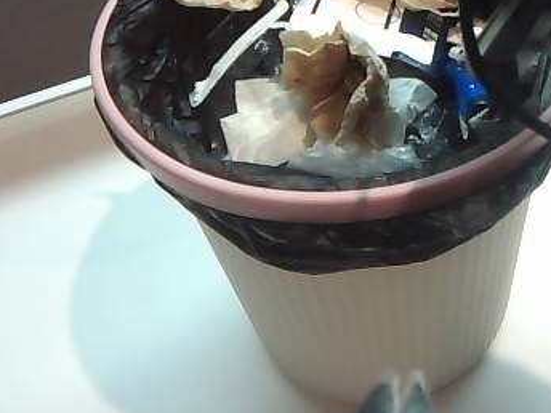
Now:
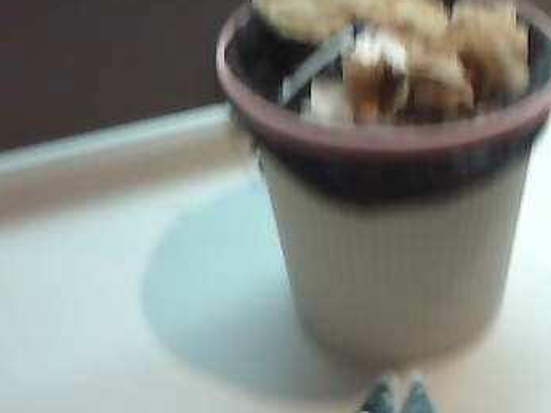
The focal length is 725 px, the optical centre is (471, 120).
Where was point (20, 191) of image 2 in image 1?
out of view
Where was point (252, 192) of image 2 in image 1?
hidden
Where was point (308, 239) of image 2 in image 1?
[254, 283]
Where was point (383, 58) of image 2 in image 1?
[333, 45]
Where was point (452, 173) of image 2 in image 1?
[438, 231]
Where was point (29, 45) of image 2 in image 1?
out of view
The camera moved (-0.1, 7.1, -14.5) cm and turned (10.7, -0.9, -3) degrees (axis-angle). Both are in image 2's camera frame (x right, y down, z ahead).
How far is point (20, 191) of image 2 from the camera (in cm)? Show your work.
In image 1: out of view, so can't triangulate
Depth ~ 77.0 cm
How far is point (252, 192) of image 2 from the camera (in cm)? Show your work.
In image 1: hidden, so can't triangulate
Depth ~ 78.4 cm
